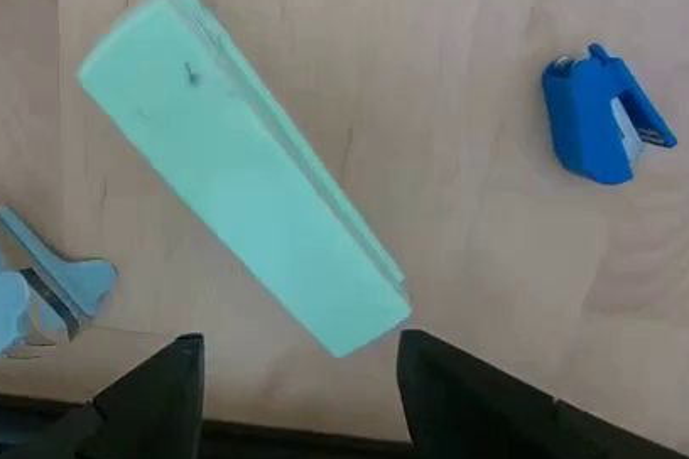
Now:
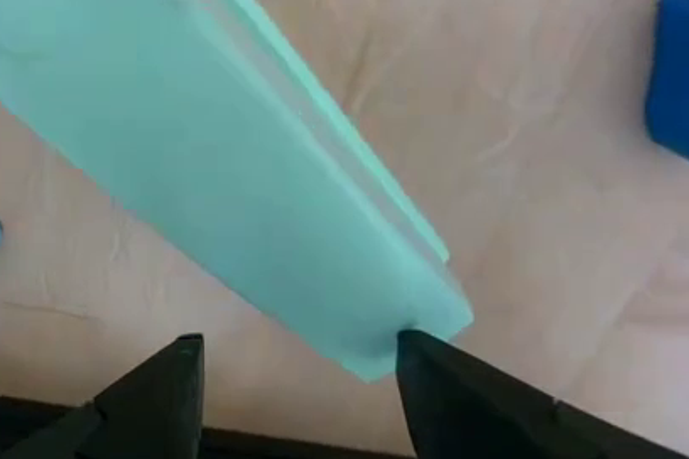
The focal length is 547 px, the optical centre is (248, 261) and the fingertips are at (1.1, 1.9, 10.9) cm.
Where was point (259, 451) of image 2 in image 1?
[310, 442]
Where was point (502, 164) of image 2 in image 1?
[462, 193]
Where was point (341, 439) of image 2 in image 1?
[382, 433]
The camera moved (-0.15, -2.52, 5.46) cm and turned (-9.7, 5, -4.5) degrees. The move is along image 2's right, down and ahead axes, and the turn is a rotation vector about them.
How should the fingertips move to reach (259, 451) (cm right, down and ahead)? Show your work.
Same point in image 1: (310, 442)
Lens distortion: small
Corrected for the turn = (310, 442) rotated by (9.7, -5, 4.5) degrees = (250, 345)
Parallax in y = 345 - 451 = -106 px
Pixels from centre = 345 - 261 = 84 px
Depth = (focal length * move down - pixels from centre * move ahead) / parallax = (547 * (-2.52) - 84 * 5.46) / (-106) = (-1378.44 - 458.64) / (-106) = -1837.08 / (-106) = 17.3 cm
Right of the camera = (x - centre x) * depth / focal length = (259 - 248) * 17.3 / 547 = 0.3 cm
Down from the camera = (y - centre y) * depth / focal length = (451 - 261) * 17.3 / 547 = 6.0 cm
From the fingertips = (right, down, depth) - fingertips = (0.3, 6.0, 17.3) - (1.1, 1.9, 10.9) = (-0.8, 4.1, 6.4) cm
Would closing now pinch that exact spot? no
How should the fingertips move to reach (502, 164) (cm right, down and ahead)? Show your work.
Same point in image 1: (462, 193)
Lens distortion: small
Corrected for the turn = (462, 193) rotated by (9.7, -5, 4.5) degrees = (423, 115)
Parallax in x = 423 - 502 = -79 px
Pixels from centre = 423 - 248 = 175 px
Depth = (focal length * move right - pixels from centre * move ahead) / parallax = (547 * (-0.15) - 175 * 5.46) / (-79) = (-82.05 - 955.5) / (-79) = -1037.55 / (-79) = 13.1 cm
Right of the camera = (x - centre x) * depth / focal length = (502 - 248) * 13.1 / 547 = 6.1 cm
Down from the camera = (y - centre y) * depth / focal length = (164 - 261) * 13.1 / 547 = -2.3 cm
From the fingertips = (right, down, depth) - fingertips = (6.1, -2.3, 13.1) - (1.1, 1.9, 10.9) = (5.0, -4.2, 2.2) cm
Would closing now pinch that exact spot? no
